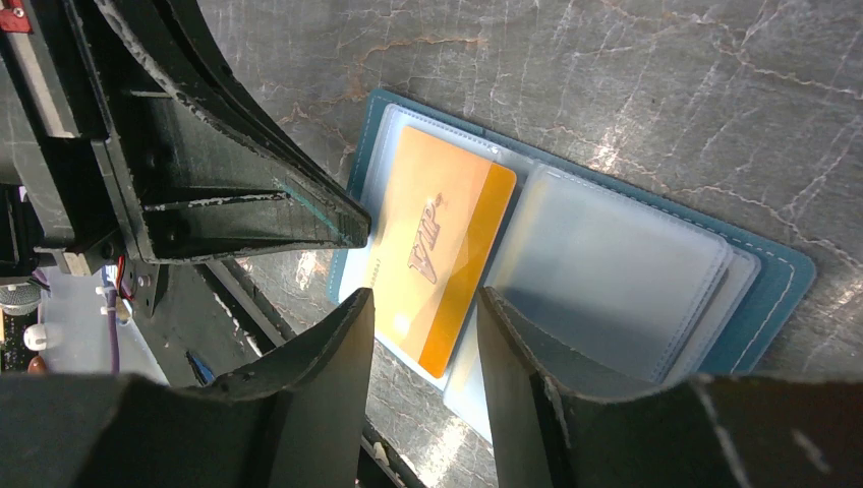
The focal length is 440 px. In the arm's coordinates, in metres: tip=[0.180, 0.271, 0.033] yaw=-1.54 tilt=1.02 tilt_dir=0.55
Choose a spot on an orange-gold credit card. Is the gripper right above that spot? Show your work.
Orange-gold credit card: at (448, 193)
Going straight down, the gripper lands at: (451, 290)
Offset right in the image: about -0.001 m
Offset up in the image: about 0.035 m
Image right, in the arm's axes = (cos(yaw), sin(yaw)) = (cos(-1.54), sin(-1.54)) = (0.031, -1.000)
Image up, in the arm's axes = (-sin(yaw), cos(yaw)) = (1.000, 0.031)
Move = offset right * image right + offset up * image up = -0.001 * (0.031, -1.000) + 0.035 * (1.000, 0.031) = (0.035, 0.002) m
Target = tip + move = (0.180, 0.271) + (0.035, 0.002) = (0.215, 0.273) m
Length of the move = sqrt(0.035^2 + 0.002^2) = 0.035 m
Lined up (within 0.02 m)? 0.035 >= 0.02, so no
